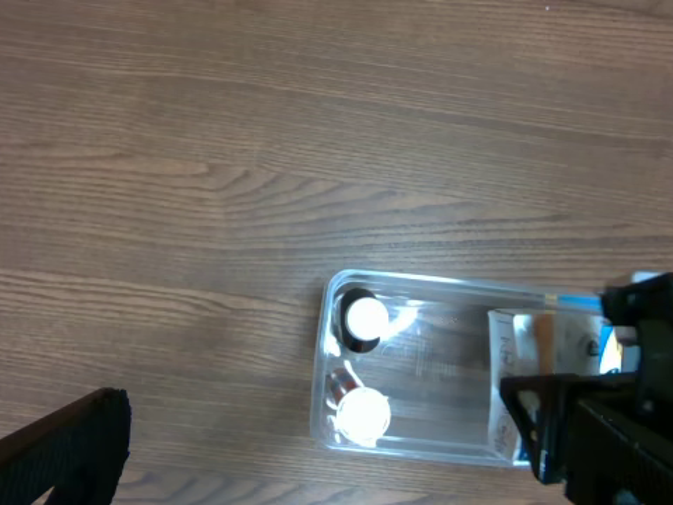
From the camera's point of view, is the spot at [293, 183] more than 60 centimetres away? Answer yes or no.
no
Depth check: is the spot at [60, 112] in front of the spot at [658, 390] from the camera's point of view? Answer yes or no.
no
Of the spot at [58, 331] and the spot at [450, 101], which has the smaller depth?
the spot at [58, 331]
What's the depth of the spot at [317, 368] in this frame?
around 42 centimetres
